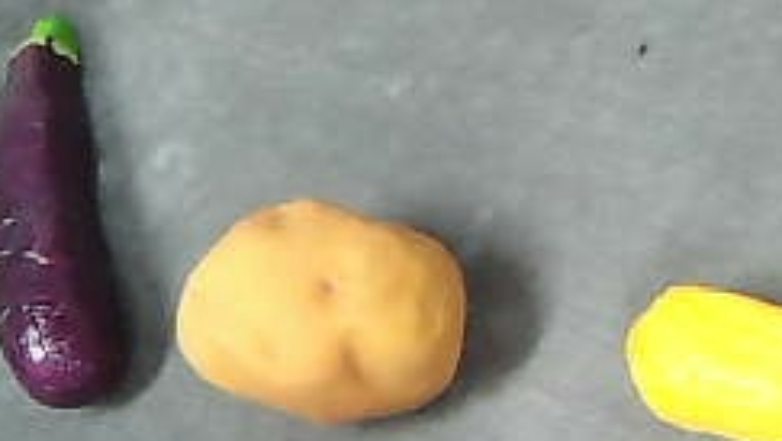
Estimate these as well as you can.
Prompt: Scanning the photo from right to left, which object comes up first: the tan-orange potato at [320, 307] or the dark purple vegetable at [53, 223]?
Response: The tan-orange potato.

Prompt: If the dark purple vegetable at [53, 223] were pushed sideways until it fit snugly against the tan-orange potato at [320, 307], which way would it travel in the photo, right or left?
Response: Right.

